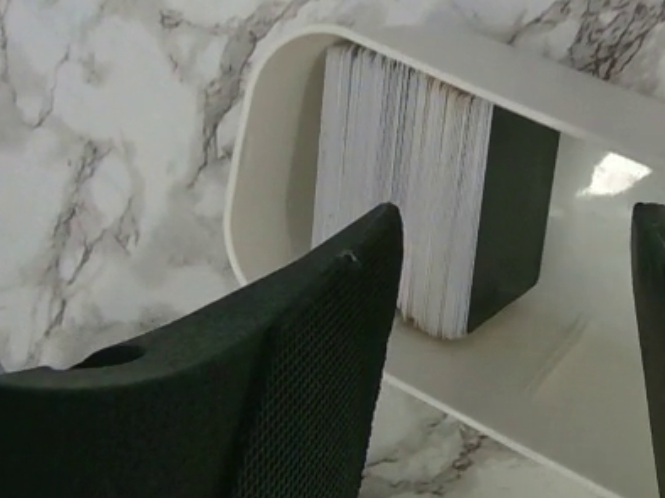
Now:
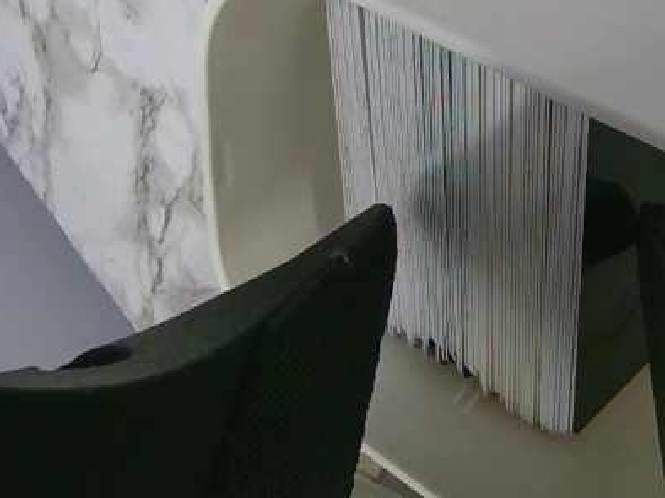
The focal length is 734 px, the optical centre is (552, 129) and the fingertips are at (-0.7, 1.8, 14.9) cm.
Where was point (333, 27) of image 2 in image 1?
[330, 78]
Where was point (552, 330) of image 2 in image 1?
[455, 269]
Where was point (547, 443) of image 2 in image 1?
[446, 346]
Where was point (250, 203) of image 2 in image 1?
[252, 214]
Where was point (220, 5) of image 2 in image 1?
[275, 51]
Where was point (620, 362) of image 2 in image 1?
[506, 284]
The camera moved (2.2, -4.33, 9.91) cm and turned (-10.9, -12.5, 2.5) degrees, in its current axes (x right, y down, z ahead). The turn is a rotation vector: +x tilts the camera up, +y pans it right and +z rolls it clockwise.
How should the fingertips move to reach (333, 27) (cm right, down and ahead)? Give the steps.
Match in image 1: (330, 78)
Lens distortion: small
With the camera's turn undone = (330, 78) rotated by (10.9, 12.5, -2.5) degrees = (488, -55)
Disparity in x = 488 - 333 = 155 px
Pixels from centre = 488 - 552 = -64 px
Depth = (focal length · move right - pixels from centre · move ahead) / disparity = (734 · 2.2 - (-64) · 9.91) / 155 = (1614.8 - (-634.24)) / 155 = 2249.04 / 155 = 14.5 cm
Right of the camera = (x - centre x) · depth / focal length = (333 - 552) · 14.5 / 734 = -4.3 cm
Down from the camera = (y - centre y) · depth / focal length = (27 - 129) · 14.5 / 734 = -2.0 cm
Offset = (right, down, depth) - fingertips = (-4.3, -2.0, 14.5) - (-0.7, 1.8, 14.9) = (-3.6, -3.8, -0.4) cm
Would closing now pinch that exact spot? no
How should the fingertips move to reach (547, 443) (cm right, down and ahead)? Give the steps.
Match in image 1: (446, 346)
Lens distortion: small
With the camera's turn undone = (446, 346) rotated by (10.9, 12.5, -2.5) degrees = (614, 200)
Disparity in y = 200 - 443 = -243 px
Pixels from centre = 200 - 129 = 71 px
Depth = (focal length · move down - pixels from centre · move ahead) / disparity = (734 · (-4.33) - 71 · 9.91) / (-243) = (-3178.22 - 703.61) / (-243) = -3881.83 / (-243) = 16.0 cm
Right of the camera = (x - centre x) · depth / focal length = (547 - 552) · 16.0 / 734 = -0.1 cm
Down from the camera = (y - centre y) · depth / focal length = (443 - 129) · 16.0 / 734 = 6.8 cm
Offset = (right, down, depth) - fingertips = (-0.1, 6.8, 16.0) - (-0.7, 1.8, 14.9) = (0.6, 5.0, 1.1) cm
Would closing now pinch that exact spot? no
